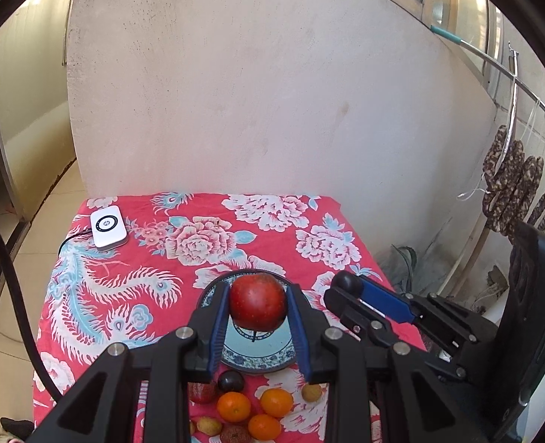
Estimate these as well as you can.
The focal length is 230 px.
the blue patterned plate seen at (258, 353) distance from viewpoint ... 23 centimeters
more remote of the spot at pixel (270, 154) and the red fruit seen at (201, 391) ... the spot at pixel (270, 154)
closer to camera (the red apple seen at (258, 302) vs the pale wall seen at (265, 106)) ... the red apple
camera depth of the spot at pixel (441, 315) ... 12 centimeters
distance the red floral tablecloth seen at (123, 274) to the red fruit seen at (201, 391) ... 20 centimeters
the red floral tablecloth seen at (123, 274) observed depth ... 27 centimeters
distance from the blue patterned plate seen at (258, 353) to the pale wall seen at (265, 106) ... 38 centimeters
the spot at pixel (422, 273) vs the spot at pixel (433, 302) closest ... the spot at pixel (433, 302)
